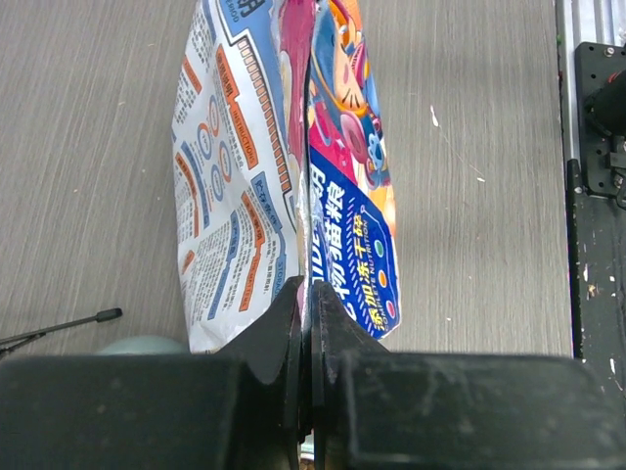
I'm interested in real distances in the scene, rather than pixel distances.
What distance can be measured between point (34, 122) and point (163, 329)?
0.875ft

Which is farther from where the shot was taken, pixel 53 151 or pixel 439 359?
pixel 53 151

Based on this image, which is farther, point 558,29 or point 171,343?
point 558,29

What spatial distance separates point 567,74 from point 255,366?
58.0cm

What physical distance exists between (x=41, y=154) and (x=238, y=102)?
33.6cm

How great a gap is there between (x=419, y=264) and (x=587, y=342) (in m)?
0.185

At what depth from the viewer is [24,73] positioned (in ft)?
1.528

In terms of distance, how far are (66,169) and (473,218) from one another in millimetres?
433

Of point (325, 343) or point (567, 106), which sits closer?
point (325, 343)

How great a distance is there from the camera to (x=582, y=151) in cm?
47.4

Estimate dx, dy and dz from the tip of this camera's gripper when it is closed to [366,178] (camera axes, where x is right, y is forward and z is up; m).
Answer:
(0.035, 0.107, 0.053)

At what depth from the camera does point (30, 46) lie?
0.475 m

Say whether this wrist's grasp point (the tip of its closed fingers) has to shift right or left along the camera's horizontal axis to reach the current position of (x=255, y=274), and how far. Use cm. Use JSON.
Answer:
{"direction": "left", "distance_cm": 2.7}

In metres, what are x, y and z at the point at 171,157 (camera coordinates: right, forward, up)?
(-0.150, 0.449, 0.083)

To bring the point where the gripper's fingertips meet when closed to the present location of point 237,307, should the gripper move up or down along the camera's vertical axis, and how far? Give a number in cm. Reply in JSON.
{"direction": "down", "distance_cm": 2.1}

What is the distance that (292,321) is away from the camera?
0.102 meters

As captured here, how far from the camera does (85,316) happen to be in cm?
40.1

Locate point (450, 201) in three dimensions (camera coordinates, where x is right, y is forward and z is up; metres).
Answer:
(0.148, 0.456, 0.036)

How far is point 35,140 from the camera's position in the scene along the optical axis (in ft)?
1.462

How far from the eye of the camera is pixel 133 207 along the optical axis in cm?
43.3

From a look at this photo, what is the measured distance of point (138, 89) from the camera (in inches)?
18.47

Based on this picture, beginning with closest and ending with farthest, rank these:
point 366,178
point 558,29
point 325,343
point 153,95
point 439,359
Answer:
point 439,359 → point 325,343 → point 366,178 → point 153,95 → point 558,29

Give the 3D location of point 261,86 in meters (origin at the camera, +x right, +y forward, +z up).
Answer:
(-0.024, 0.201, 0.071)

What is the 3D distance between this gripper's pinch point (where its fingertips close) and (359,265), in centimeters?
9.7

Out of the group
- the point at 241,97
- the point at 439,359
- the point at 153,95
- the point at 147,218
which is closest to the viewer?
the point at 439,359

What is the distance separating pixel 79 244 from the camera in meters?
0.419

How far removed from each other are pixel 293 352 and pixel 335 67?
0.186 m
